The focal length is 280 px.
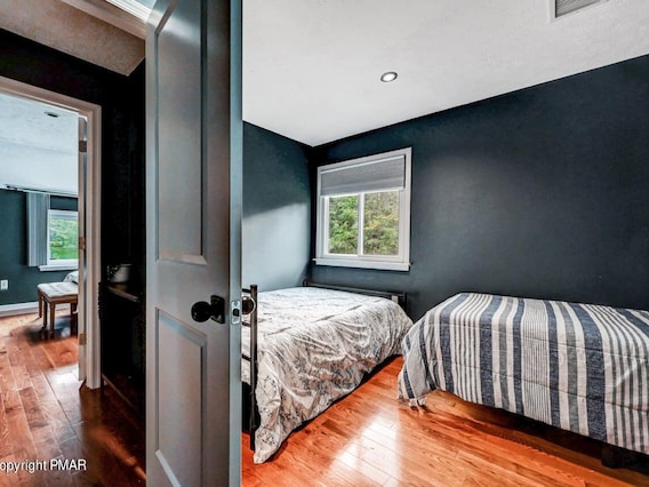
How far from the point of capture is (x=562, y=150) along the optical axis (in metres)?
2.31

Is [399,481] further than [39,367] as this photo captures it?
No

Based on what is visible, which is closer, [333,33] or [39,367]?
[333,33]

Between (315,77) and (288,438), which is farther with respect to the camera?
(315,77)

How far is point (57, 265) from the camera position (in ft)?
14.7

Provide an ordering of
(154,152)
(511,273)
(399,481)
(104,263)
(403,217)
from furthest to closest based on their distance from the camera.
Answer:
(403,217) → (511,273) → (104,263) → (399,481) → (154,152)

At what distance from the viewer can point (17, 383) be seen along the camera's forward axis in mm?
1949

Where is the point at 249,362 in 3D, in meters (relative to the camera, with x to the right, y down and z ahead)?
(-0.40, 0.63, 1.46)

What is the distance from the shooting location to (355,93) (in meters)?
2.44

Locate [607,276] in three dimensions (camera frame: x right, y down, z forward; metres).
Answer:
(2.03, 0.23, 2.15)

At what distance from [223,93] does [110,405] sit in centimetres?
212

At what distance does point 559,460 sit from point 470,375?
1.69 ft

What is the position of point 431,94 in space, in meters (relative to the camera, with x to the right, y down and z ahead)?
(0.91, -1.29, 2.48)

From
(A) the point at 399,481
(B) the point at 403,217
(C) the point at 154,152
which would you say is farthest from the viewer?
(B) the point at 403,217

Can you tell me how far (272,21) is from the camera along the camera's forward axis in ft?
5.32

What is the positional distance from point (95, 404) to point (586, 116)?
4.04 m

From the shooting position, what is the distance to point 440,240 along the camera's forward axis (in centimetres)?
281

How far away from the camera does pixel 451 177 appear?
2.75 metres

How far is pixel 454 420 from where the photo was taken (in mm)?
1837

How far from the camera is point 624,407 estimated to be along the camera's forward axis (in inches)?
55.0

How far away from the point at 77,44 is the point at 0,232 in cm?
419

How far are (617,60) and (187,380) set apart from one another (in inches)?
128

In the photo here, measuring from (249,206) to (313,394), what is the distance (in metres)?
1.97
